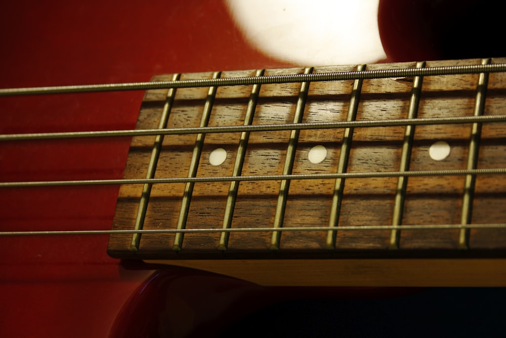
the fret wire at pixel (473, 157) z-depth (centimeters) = 28
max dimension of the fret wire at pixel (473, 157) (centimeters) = 6
